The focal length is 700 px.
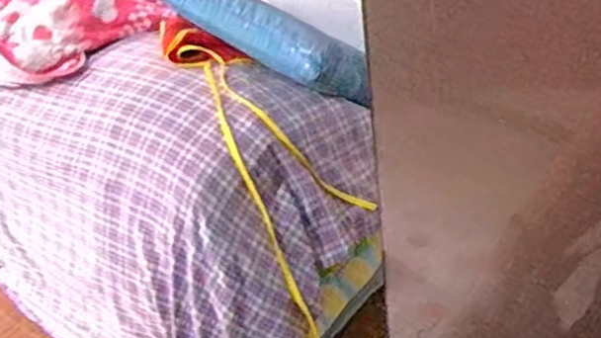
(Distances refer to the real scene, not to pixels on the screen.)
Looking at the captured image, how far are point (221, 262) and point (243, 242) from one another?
0.044 metres

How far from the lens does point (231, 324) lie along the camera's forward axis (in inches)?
41.95

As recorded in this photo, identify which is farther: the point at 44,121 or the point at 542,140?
the point at 542,140

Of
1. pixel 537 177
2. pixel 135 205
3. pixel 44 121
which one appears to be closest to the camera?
pixel 135 205

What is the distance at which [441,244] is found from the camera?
4.976 ft

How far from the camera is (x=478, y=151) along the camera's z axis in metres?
1.483

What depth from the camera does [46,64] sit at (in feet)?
4.030

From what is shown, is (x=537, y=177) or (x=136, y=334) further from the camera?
(x=537, y=177)

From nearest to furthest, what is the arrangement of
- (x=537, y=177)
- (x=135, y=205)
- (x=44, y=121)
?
(x=135, y=205) → (x=44, y=121) → (x=537, y=177)

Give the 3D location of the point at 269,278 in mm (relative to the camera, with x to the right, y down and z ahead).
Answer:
(-46, 166, 1059)

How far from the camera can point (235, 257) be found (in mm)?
1052

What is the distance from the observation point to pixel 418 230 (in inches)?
60.65

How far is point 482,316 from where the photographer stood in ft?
3.969

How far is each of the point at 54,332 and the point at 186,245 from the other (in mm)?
463

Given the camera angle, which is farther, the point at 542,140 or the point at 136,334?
the point at 542,140

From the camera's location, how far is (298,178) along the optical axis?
1.113 m

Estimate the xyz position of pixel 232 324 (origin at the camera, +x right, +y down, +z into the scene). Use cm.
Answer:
(-10.2, 23.8, 106.6)

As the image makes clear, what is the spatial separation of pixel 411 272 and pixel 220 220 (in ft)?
2.072

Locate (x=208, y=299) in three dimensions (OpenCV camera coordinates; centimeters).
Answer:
(-14.0, 20.0, 106.7)

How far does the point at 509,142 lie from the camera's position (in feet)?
4.858

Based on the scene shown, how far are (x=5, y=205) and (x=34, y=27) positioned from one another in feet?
1.038

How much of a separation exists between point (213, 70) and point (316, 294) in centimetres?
40.4

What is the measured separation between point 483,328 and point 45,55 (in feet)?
2.929
